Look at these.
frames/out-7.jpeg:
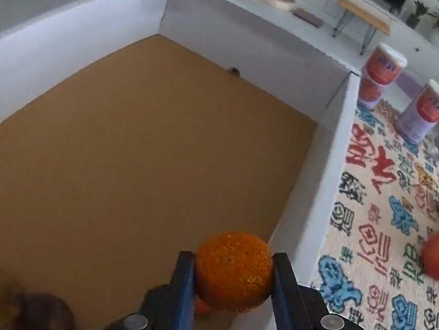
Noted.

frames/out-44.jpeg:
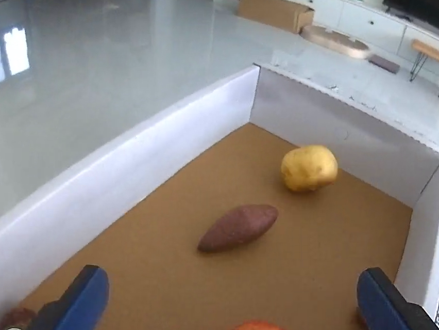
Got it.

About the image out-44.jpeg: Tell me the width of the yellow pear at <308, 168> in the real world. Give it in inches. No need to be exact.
3
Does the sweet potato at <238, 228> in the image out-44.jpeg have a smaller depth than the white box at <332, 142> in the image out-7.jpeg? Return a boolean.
false
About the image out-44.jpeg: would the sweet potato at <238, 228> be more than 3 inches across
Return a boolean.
false
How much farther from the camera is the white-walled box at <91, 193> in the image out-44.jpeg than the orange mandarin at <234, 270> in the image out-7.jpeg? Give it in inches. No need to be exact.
6
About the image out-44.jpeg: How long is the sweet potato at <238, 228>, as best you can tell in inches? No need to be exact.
3
